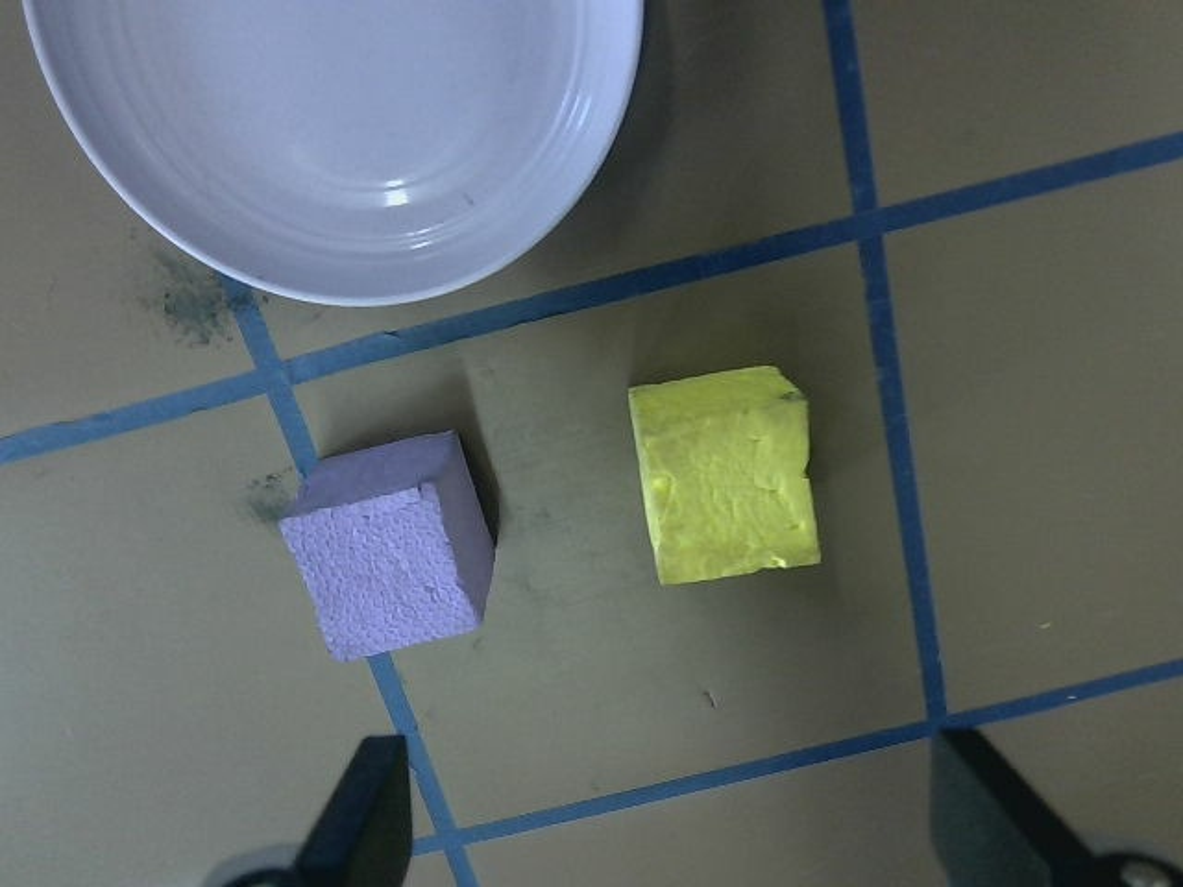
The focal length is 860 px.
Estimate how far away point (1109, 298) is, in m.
0.343
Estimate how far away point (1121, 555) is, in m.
0.380
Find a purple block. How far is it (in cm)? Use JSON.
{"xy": [383, 531], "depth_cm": 29.5}
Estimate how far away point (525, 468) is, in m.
0.355
